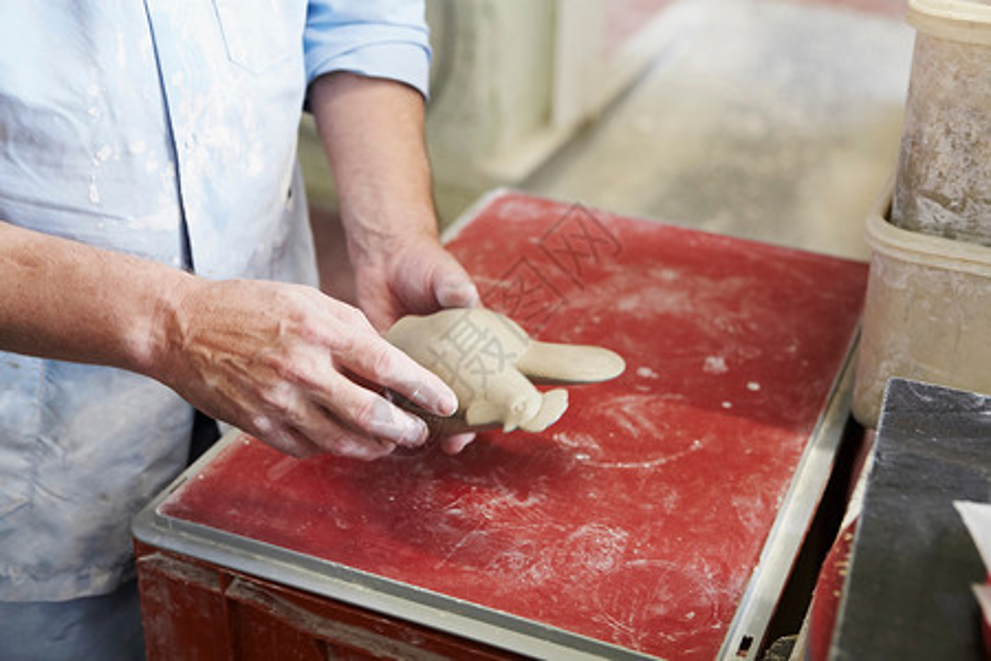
> Determine the distance from point (582, 313) to the clay animal figure near (498, 366). Tell me briefly.
Somewhere around 17.7 centimetres.
> Tell me the distance from the camera to the clay animal figure near (498, 366). Tell me briefly.
The depth is 96.7 centimetres.
> camera to point (582, 313) distance pls
Tell me briefly.
About 113.1 centimetres.
> How far do you reckon point (27, 490) is from point (776, 278)? Tell me briefly.
That's roughly 54.2 centimetres.
> Checking: how far is point (27, 490) from my camera right now? Tell me briefly.
Maybe 101.1 centimetres.
> What distance separates point (800, 382) from the camera? Tell me briefly.
It's roughly 106.1 centimetres from the lens.
> How far is point (776, 278) from me, looking through this camera? Tell me briefly.
I'd estimate 118.3 centimetres.
